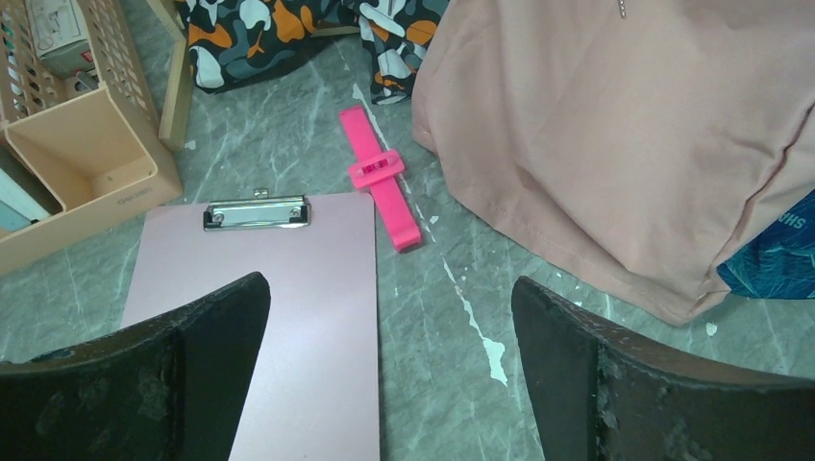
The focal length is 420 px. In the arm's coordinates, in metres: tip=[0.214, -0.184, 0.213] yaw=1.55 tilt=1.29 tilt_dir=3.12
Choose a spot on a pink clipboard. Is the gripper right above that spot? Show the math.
Pink clipboard: at (279, 318)
Going straight down, the gripper lands at: (402, 353)
Offset right in the image ≈ -0.105 m
Offset up in the image ≈ 0.027 m
Image right, in the arm's axes = (cos(yaw), sin(yaw)) = (cos(1.55), sin(1.55)) = (0.021, 1.000)
Image up, in the arm's axes = (-sin(yaw), cos(yaw)) = (-1.000, 0.021)
Move = offset right × image right + offset up × image up = -0.105 × (0.021, 1.000) + 0.027 × (-1.000, 0.021) = (-0.029, -0.104) m
New position = tip + move = (0.214, -0.184) + (-0.029, -0.104) = (0.185, -0.288) m
Length of the move = √((-0.029)² + (-0.104)²) = 0.108 m
Lined up (within 0.02 m)? 0.108 ≥ 0.02, so no
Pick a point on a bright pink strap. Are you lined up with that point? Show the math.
Bright pink strap: at (382, 182)
Going straight down, the gripper lands at: (402, 353)
Offset right in the image ≈ -0.020 m
Offset up in the image ≈ 0.152 m
Image right, in the arm's axes = (cos(yaw), sin(yaw)) = (cos(1.55), sin(1.55)) = (0.021, 1.000)
Image up, in the arm's axes = (-sin(yaw), cos(yaw)) = (-1.000, 0.021)
Move = offset right × image right + offset up × image up = -0.020 × (0.021, 1.000) + 0.152 × (-1.000, 0.021) = (-0.152, -0.017) m
New position = tip + move = (0.214, -0.184) + (-0.152, -0.017) = (0.062, -0.201) m
Length of the move = √((-0.152)² + (-0.017)²) = 0.153 m
Lined up (within 0.02 m)? 0.153 ≥ 0.02, so no
